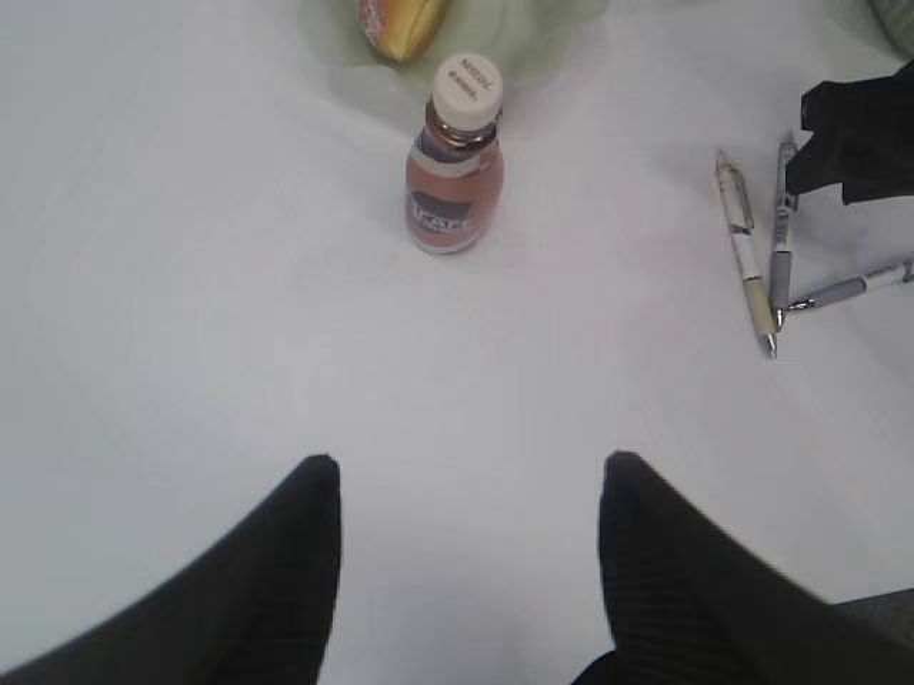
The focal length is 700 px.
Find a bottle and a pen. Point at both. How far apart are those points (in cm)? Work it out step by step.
Bottle: at (454, 167), depth ≈ 36.3 cm
Pen: at (731, 181), depth ≈ 49.7 cm
Difference in the image plane ≈ 19.5 cm
Depth difference = 49.7 − 36.3 = 13.4 cm
Distance = √(difference in the image plane² + depth difference²) = √(19.5² + 13.4²) = 23.7 cm
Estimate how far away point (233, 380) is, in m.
0.443
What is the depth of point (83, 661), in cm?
6.4
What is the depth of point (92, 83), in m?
0.482
